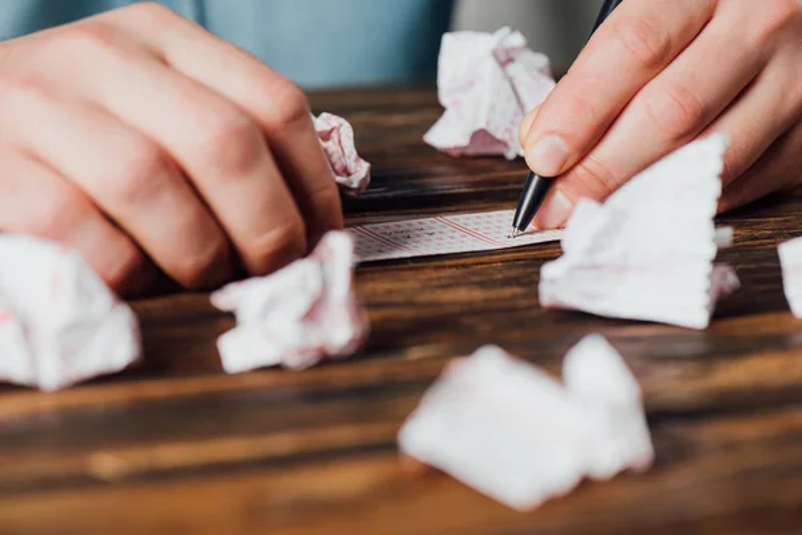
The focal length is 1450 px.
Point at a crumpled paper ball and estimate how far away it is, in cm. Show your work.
Pixel: (294, 312)
Endpoints: (219, 352), (352, 280)
Size in pixels = √((352 − 219)² + (352 − 280)²) = 151 px
Actual size ≈ 4.9 cm
Distance from the camera = focal length × actual size ÷ size in pixels = 1450 × 4.9 ÷ 151 = 47.1 cm
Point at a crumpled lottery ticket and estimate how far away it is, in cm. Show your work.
Pixel: (532, 424)
Endpoints: (398, 435), (642, 416)
Size in pixels = √((642 − 398)² + (435 − 416)²) = 245 px
Actual size ≈ 6.9 cm
Distance from the camera = focal length × actual size ÷ size in pixels = 1450 × 6.9 ÷ 245 = 40.8 cm
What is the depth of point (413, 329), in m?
0.49
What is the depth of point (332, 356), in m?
0.47
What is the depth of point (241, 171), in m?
0.50
